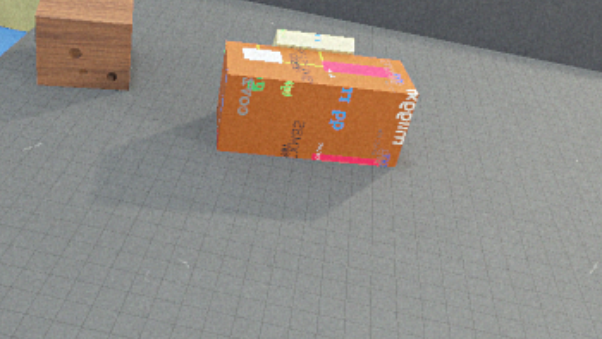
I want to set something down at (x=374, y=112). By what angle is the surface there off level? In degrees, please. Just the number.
90
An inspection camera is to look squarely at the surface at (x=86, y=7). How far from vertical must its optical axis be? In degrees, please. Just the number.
0
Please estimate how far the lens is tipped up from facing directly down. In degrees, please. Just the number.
56
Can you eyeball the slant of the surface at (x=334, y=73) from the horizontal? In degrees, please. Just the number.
0
